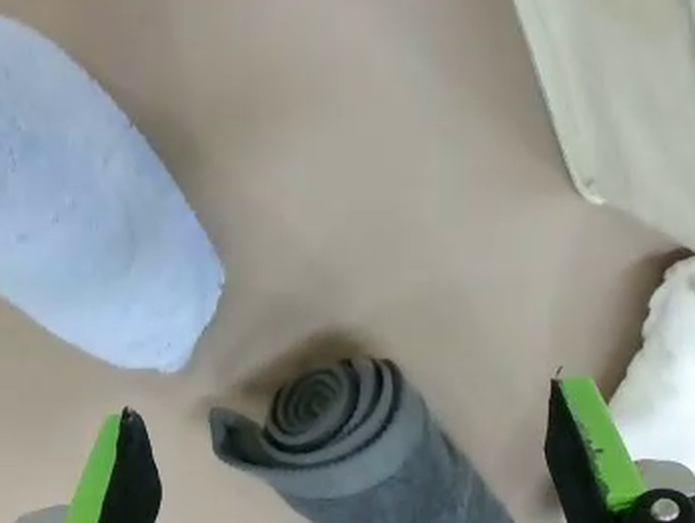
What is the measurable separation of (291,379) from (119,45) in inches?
7.23

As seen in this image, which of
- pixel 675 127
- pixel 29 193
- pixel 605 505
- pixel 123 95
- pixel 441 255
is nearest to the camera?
pixel 605 505

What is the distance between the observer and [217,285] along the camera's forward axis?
0.335 metres

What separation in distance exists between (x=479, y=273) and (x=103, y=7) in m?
0.236

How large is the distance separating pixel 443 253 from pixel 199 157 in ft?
0.451

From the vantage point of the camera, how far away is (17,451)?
36.6 centimetres

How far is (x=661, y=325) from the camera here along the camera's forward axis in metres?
0.391

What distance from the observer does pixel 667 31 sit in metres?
0.230

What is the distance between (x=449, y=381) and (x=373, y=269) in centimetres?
9.0

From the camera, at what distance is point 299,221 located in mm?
354

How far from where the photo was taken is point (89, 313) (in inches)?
10.49

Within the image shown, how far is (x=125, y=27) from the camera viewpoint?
0.978ft

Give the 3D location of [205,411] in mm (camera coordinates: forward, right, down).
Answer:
(383, -76, 82)

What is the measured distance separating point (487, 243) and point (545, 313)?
0.064 meters

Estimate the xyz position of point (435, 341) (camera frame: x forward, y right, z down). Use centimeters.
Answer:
(40.2, 4.9, 4.5)

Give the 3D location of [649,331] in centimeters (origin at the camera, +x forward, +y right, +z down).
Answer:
(40.7, 18.0, 4.3)

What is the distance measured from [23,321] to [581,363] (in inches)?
12.82

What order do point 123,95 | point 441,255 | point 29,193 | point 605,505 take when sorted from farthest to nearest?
1. point 441,255
2. point 123,95
3. point 29,193
4. point 605,505

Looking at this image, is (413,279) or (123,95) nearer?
(123,95)

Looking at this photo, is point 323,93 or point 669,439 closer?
point 323,93

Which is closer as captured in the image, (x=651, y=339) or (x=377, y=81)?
(x=377, y=81)

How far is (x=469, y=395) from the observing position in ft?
1.388

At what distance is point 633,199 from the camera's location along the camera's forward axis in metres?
0.323
